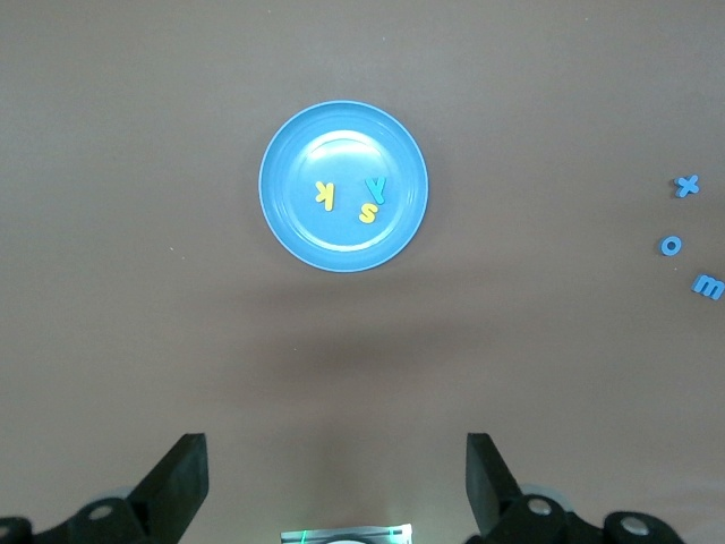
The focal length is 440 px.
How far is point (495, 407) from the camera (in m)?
0.60
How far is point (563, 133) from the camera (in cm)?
52.5
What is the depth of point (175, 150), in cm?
52.4
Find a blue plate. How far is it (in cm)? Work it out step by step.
Location: (343, 186)
Edges: (343, 101), (343, 272)
Size in pixels = 272 − 101 = 171 px
True size ≈ 19.7 cm
Distance = focal length × true size ÷ size in pixels = 440 × 19.7 ÷ 171 = 50.7 cm
